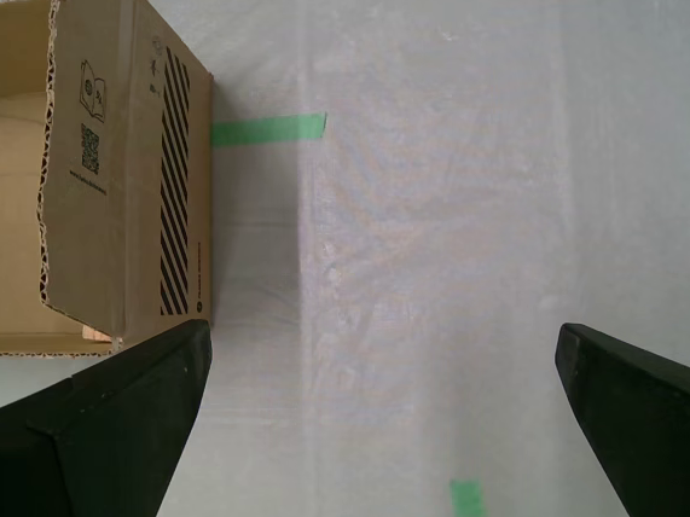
Estimate how far point <688, 48> lies from point <656, 390> in the physical scene. I need it in centimetres. Leave out the unit.
34.4
If you measured straight from point <289, 306> to point <462, 439> with a ruler, what would you get? I need it in centimetres. Leave out the unit.
14.8
Roughly how far is point <288, 243> from point <568, 301> in the actual scene? I need it in centimetres. Leave out the unit.
19.6
What's the depth of point <288, 243> in this frame? I need it in centimetres. Leave out the unit.
33.9
If I'm looking through this camera, how far away is point <585, 291>? I need it in centimetres. Leave out the unit.
31.0
